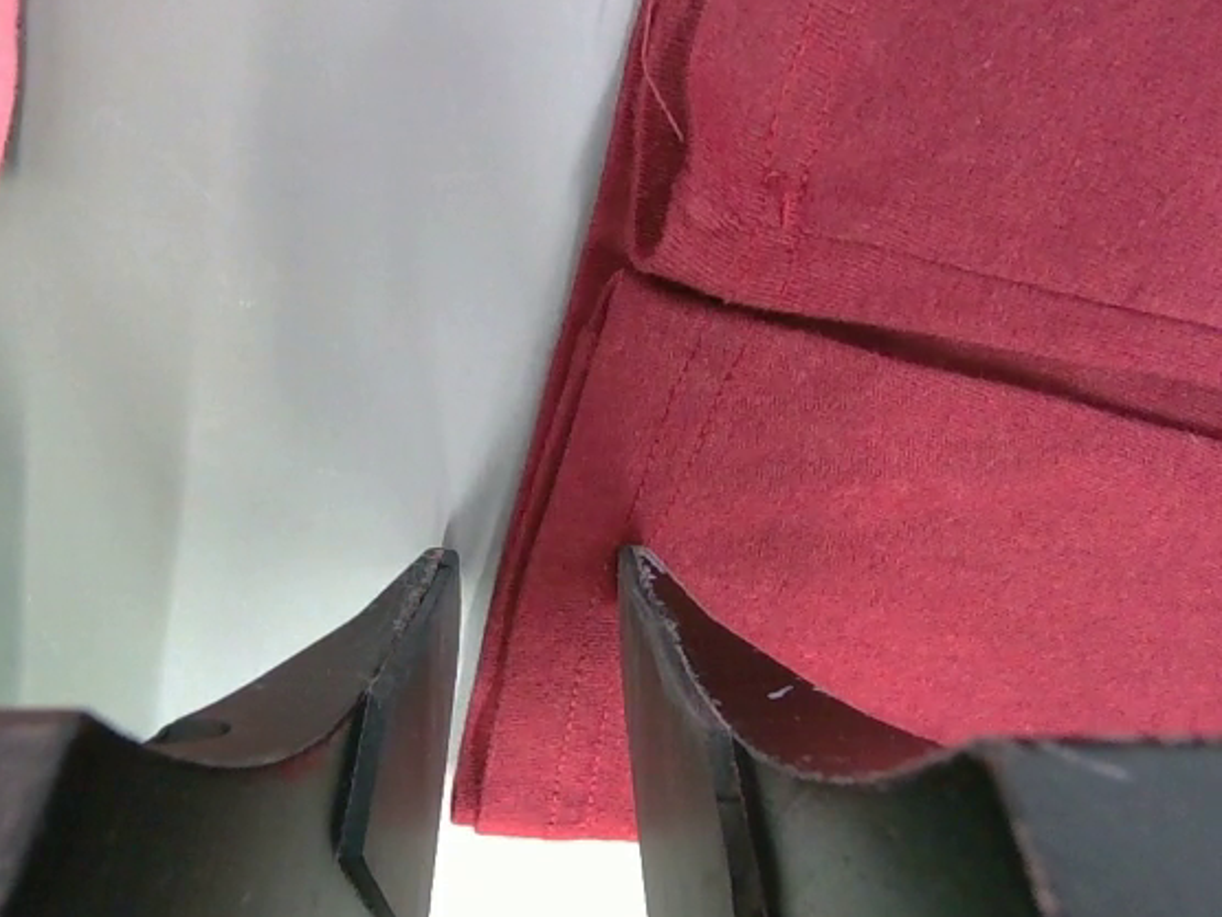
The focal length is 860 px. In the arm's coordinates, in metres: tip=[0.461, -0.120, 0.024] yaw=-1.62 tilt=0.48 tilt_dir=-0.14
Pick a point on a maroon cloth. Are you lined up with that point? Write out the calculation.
Maroon cloth: pixel (886, 363)
Spot straight below the gripper: (535, 568)
Gap right in the image ~ 0.055 m
Gap up in the image ~ 0.037 m
Image right, in the arm's axes = (cos(yaw), sin(yaw)) = (cos(-1.62), sin(-1.62)) = (-0.049, -0.999)
Image up, in the arm's axes = (-sin(yaw), cos(yaw)) = (0.999, -0.049)
Move = gap right * image right + gap up * image up = 0.055 * (-0.049, -0.999) + 0.037 * (0.999, -0.049) = (0.034, -0.057) m
Goal = tip + move = (0.461, -0.120) + (0.034, -0.057) = (0.495, -0.177) m
Length of the move = sqrt(0.034**2 + (-0.057)**2) = 0.066 m
Lined up (within 0.02 m)? 0.066 >= 0.02, so no
